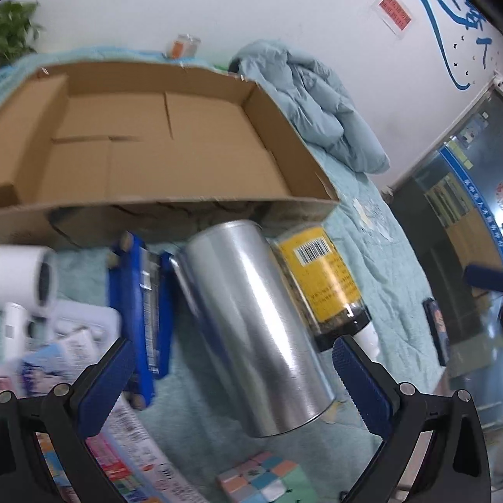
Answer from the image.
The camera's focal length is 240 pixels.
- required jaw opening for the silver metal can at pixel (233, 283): 0.08 m
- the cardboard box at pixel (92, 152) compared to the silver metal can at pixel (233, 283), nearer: The silver metal can
